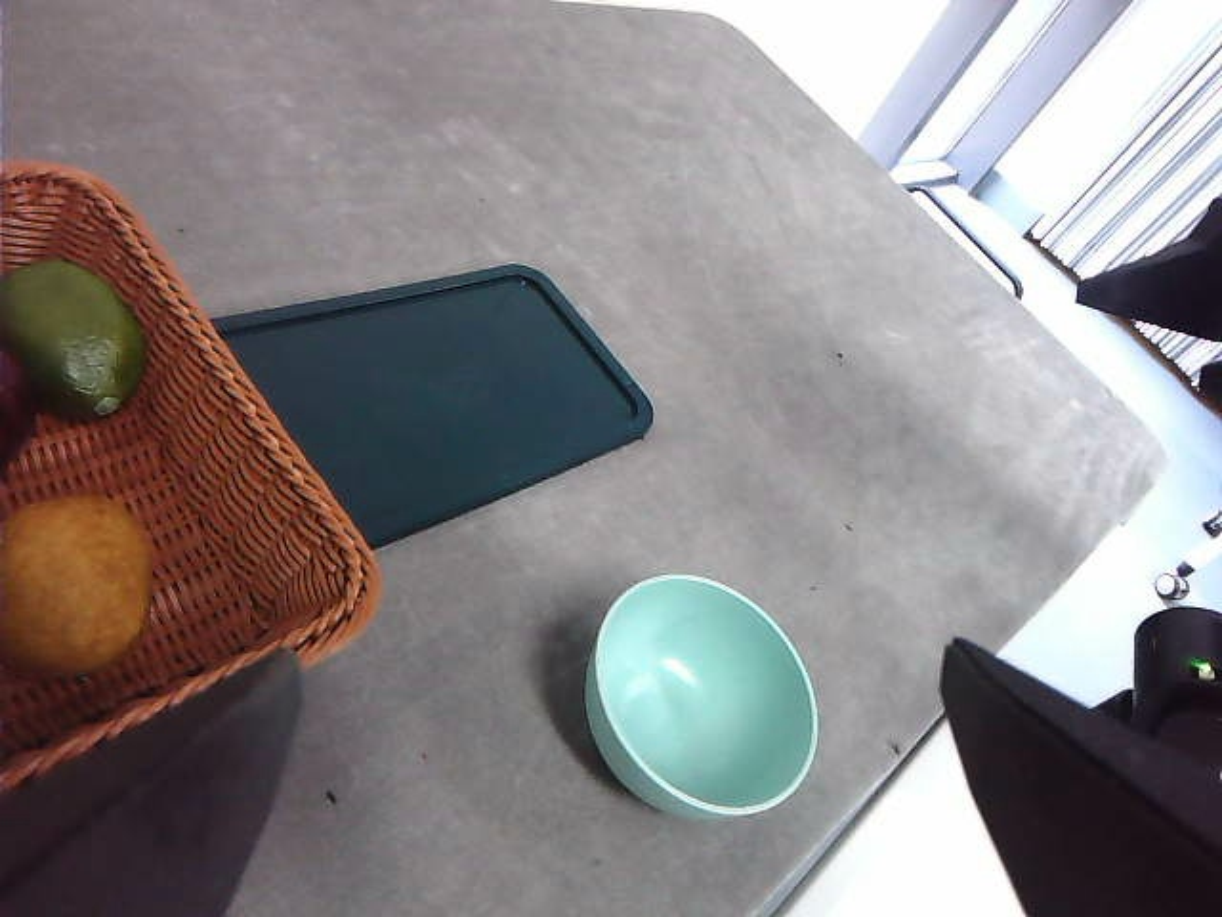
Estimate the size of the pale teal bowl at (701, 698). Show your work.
True size ≈ 12.3 cm
Edge pixels: (701, 577), (701, 818)
Size in pixels = 818 - 577 = 241 px
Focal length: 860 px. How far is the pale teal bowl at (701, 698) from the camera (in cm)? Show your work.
Distance = focal length * true size / size in pixels = 860 * 12.3 / 241 = 43.9 cm
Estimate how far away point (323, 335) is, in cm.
51.6
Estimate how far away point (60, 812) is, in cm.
8.1
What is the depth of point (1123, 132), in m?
2.987
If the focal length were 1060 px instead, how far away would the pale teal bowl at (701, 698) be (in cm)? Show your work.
Distance = focal length * true size / size in pixels = 1060 * 12.3 / 241 = 54.1 cm
